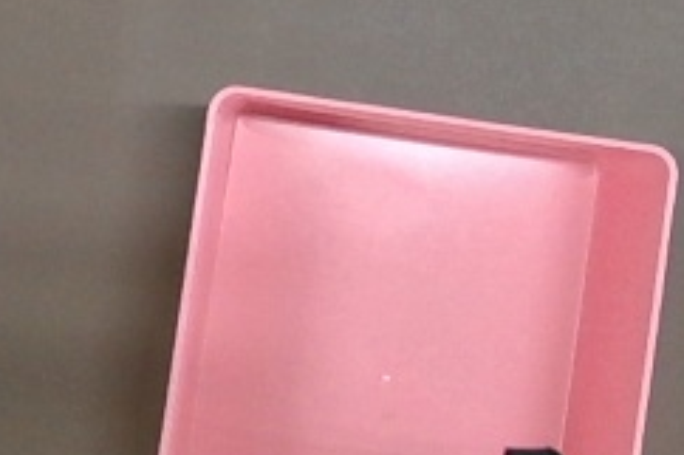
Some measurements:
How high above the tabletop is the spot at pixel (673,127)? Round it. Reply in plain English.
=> Measured up from the tabletop, the spot at pixel (673,127) is at 0.00 metres.
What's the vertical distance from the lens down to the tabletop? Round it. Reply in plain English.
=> The camera is 0.66 metres above the tabletop.
